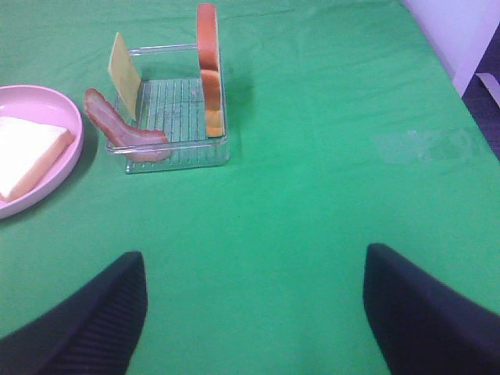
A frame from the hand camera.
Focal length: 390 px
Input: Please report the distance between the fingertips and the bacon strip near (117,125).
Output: That's about 36.6 centimetres.
